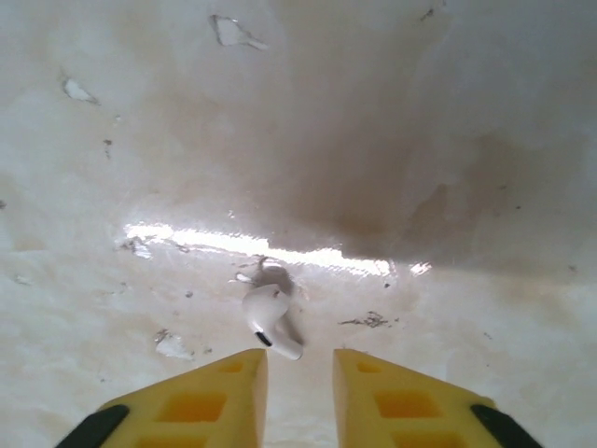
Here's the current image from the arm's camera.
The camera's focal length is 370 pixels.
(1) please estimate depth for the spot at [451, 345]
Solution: The depth is 12.8 centimeters.
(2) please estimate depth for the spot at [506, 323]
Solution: The depth is 12.2 centimeters.
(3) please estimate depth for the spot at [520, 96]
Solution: The depth is 9.6 centimeters.
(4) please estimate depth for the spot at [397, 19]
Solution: The depth is 9.3 centimeters.
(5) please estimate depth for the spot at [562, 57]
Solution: The depth is 9.1 centimeters.
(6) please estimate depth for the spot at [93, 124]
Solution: The depth is 11.4 centimeters.
